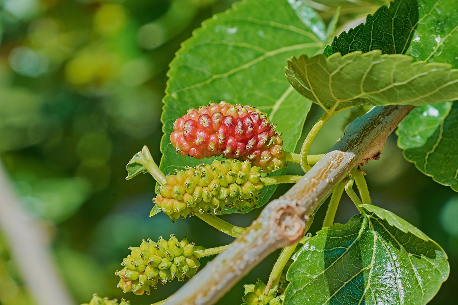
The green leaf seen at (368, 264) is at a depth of 137 millimetres.
